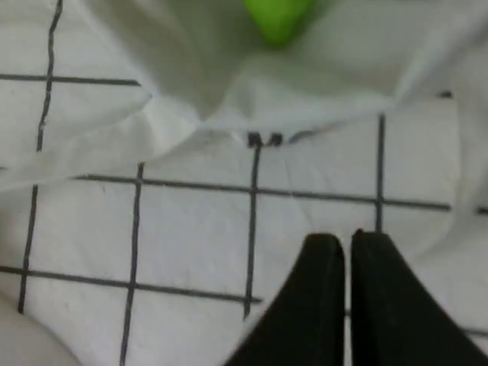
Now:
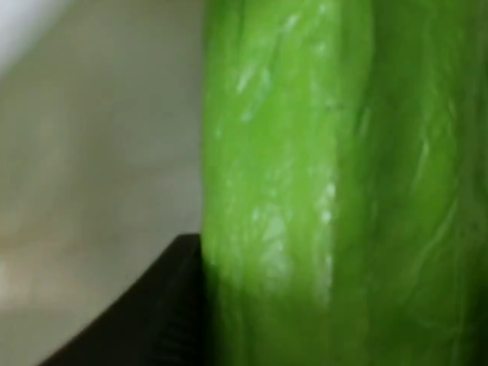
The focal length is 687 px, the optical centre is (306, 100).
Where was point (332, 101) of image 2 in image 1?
out of view
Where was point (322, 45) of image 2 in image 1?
out of view
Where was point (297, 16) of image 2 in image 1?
out of view
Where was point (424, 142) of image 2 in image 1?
out of view
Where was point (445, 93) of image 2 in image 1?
out of view
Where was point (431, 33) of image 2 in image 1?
out of view
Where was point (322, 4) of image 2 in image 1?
out of view
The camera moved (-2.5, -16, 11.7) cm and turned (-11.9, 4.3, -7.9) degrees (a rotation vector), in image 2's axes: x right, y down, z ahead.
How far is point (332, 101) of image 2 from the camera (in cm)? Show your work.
Same point in image 1: out of view, so can't triangulate
Depth ≈ 8.0 cm
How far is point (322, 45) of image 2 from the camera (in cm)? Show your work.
Same point in image 1: out of view, so can't triangulate
Depth ≈ 8.0 cm
